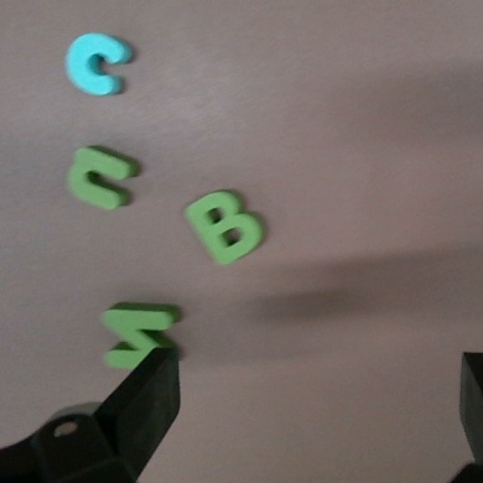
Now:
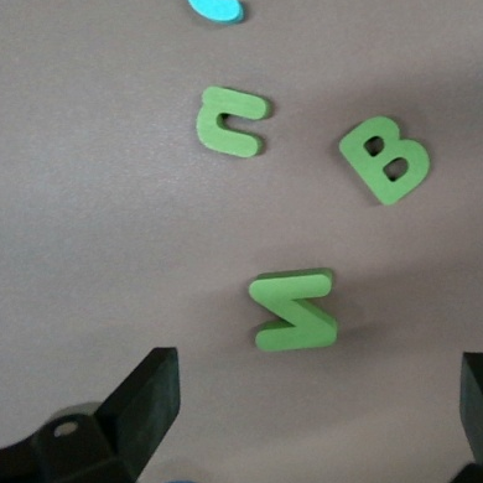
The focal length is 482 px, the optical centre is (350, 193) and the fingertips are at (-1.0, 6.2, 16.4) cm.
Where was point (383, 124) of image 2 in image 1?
[225, 198]
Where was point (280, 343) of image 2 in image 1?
[123, 363]
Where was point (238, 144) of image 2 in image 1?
[102, 197]
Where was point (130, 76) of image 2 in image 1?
[16, 130]
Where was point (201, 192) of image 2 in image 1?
[69, 233]
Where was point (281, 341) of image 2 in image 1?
[127, 360]
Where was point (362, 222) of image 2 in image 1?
[201, 274]
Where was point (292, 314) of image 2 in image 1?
[137, 341]
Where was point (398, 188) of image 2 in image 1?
[231, 252]
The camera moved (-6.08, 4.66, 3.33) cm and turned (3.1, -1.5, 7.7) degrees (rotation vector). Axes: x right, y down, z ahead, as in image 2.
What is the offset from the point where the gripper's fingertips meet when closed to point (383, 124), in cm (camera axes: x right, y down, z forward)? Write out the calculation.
Same point in image 1: (225, 198)
Lens distortion: small
Corrected for the turn = (225, 198) rotated by (-3.1, 1.5, -7.7) degrees = (242, 240)
Parallax in x = 242 - 383 = -141 px
Pixels from centre = 242 - 350 = -108 px
Depth = (focal length * move right - pixels from centre * move ahead) / parallax = (482 * (-6.08) - (-108) * 3.33) / (-141) = (-2930.56 - (-359.64)) / (-141) = -2570.92 / (-141) = 18.2 cm
Right of the camera = (x - centre x) * depth / focal length = (383 - 350) * 18.2 / 482 = 1.2 cm
Down from the camera = (y - centre y) * depth / focal length = (124 - 193) * 18.2 / 482 = -2.6 cm
Offset = (right, down, depth) - fingertips = (1.2, -2.6, 18.2) - (-1.0, 6.2, 16.4) = (2.2, -8.8, 1.8) cm
Between the fingers? no
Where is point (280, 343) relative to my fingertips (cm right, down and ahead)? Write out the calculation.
Same point in image 1: (123, 363)
Lens distortion: small
Corrected for the turn = (123, 363) rotated by (-3.1, 1.5, -7.7) degrees = (160, 419)
Parallax in x = 160 - 280 = -120 px
Pixels from centre = 160 - 350 = -190 px
Depth = (focal length * move right - pixels from centre * move ahead) / parallax = (482 * (-6.08) - (-190) * 3.33) / (-120) = (-2930.56 - (-632.7)) / (-120) = -2297.86 / (-120) = 19.1 cm
Right of the camera = (x - centre x) * depth / focal length = (280 - 350) * 19.1 / 482 = -2.8 cm
Down from the camera = (y - centre y) * depth / focal length = (343 - 193) * 19.1 / 482 = 5.9 cm
Offset = (right, down, depth) - fingertips = (-2.8, 5.9, 19.1) - (-1.0, 6.2, 16.4) = (-1.8, -0.3, 2.7) cm
Between the fingers? no
